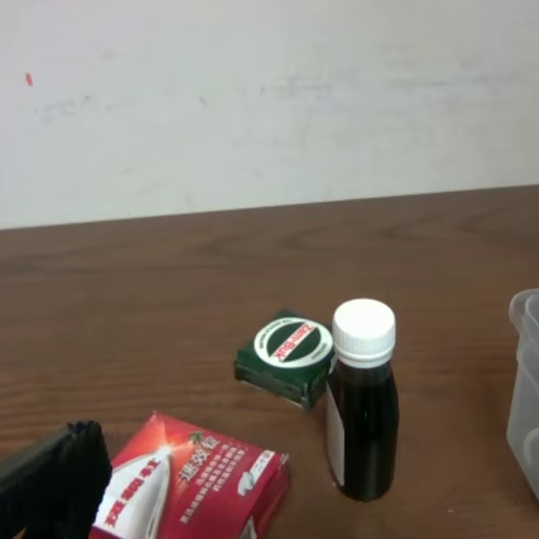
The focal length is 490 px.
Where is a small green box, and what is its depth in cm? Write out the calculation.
Location: (283, 360)
Edge pixels: (272, 391), (303, 318)
Span in pixels = √((303 - 272)² + (391 - 318)²) = 79 px
Actual span ≈ 5.9 cm
Depth = focal length · actual span / span in pixels = 490 · 5.9 / 79 = 36.6 cm
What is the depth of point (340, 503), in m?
0.269
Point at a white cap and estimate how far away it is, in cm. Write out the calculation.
Location: (363, 324)
Edge pixels: (363, 300), (363, 367)
Span in pixels = 367 - 300 = 67 px
Actual span ≈ 3.2 cm
Depth = focal length · actual span / span in pixels = 490 · 3.2 / 67 = 23.4 cm
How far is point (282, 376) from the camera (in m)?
0.327
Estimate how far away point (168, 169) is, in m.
0.568
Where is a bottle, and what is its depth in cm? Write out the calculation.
Location: (360, 396)
Edge pixels: (327, 400), (397, 400)
Span in pixels = 397 - 327 = 70 px
Actual span ≈ 3.6 cm
Depth = focal length · actual span / span in pixels = 490 · 3.6 / 70 = 25.2 cm
